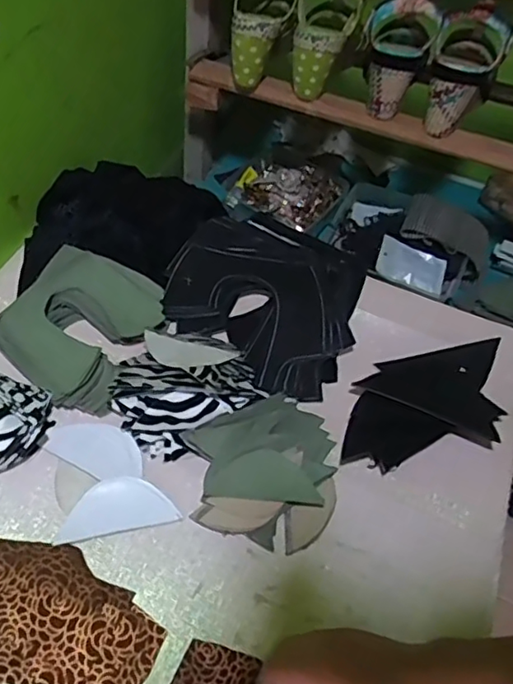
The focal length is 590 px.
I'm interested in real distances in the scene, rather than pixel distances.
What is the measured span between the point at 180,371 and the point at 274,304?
0.162 meters

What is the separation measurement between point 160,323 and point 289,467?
8.42 inches

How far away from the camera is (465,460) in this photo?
24.88 inches

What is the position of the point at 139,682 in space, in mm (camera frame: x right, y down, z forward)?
(-93, 267, 470)

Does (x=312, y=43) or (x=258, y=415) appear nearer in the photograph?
(x=258, y=415)

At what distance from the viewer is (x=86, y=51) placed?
0.779m

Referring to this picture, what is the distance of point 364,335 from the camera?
691 millimetres

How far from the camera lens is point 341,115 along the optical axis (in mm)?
777

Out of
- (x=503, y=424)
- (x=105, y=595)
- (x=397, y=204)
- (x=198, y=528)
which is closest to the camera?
(x=105, y=595)

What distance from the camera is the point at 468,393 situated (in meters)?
0.648

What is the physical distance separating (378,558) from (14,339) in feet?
1.368

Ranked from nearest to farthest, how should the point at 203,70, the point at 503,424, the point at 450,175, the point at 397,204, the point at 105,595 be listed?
the point at 105,595
the point at 503,424
the point at 203,70
the point at 397,204
the point at 450,175

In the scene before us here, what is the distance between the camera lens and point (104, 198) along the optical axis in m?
0.717

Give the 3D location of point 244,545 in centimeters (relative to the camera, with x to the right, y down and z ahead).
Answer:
(-1.3, 18.3, 54.5)

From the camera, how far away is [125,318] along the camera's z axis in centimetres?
64.0

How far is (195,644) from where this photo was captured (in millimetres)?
491

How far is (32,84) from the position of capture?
61.6 centimetres

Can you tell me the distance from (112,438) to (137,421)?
0.036 meters

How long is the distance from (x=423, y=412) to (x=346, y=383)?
0.085 m

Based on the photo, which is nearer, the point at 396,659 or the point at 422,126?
the point at 396,659

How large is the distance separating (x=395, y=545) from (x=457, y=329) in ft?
0.866

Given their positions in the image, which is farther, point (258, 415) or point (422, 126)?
point (422, 126)

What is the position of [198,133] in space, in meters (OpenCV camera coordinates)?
(-0.103, -0.365, 1.009)
